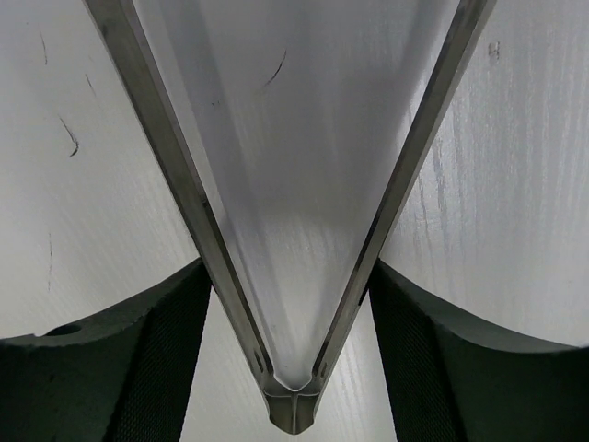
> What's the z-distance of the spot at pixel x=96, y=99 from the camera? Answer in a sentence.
The spot at pixel x=96, y=99 is at a depth of 5.1 in.
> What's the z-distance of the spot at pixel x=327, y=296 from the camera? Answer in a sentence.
The spot at pixel x=327, y=296 is at a depth of 6.5 in.
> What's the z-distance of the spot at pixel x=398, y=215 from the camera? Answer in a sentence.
The spot at pixel x=398, y=215 is at a depth of 5.6 in.
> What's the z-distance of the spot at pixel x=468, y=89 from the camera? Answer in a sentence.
The spot at pixel x=468, y=89 is at a depth of 4.7 in.
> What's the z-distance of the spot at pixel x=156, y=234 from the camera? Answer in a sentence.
The spot at pixel x=156, y=234 is at a depth of 6.1 in.
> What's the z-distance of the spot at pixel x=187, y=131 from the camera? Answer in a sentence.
The spot at pixel x=187, y=131 is at a depth of 5.2 in.
